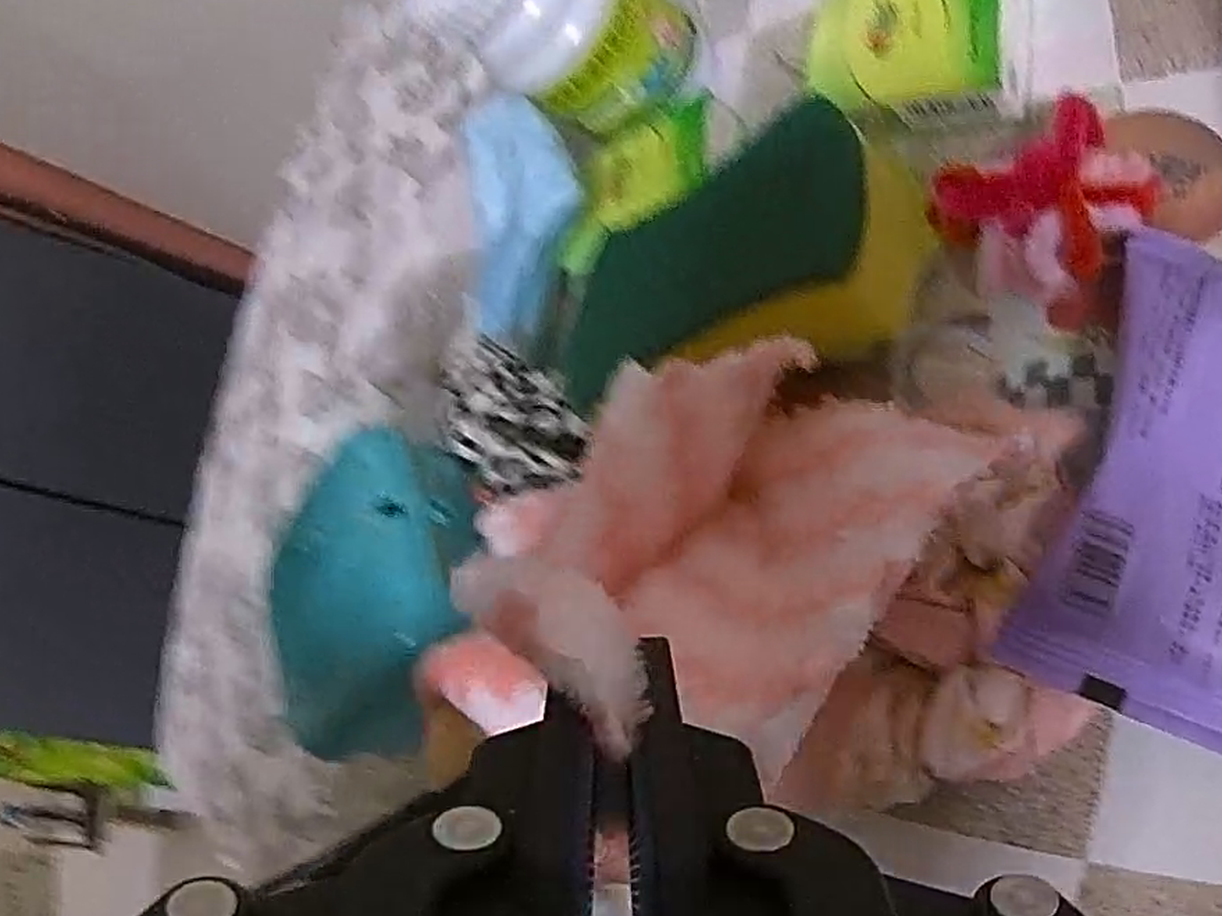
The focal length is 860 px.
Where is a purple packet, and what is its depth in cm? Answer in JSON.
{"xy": [1157, 606], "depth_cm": 12.8}
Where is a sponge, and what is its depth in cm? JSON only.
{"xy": [809, 235], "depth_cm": 18.2}
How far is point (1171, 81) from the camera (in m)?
0.164
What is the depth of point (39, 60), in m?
0.884
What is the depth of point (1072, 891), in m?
0.142
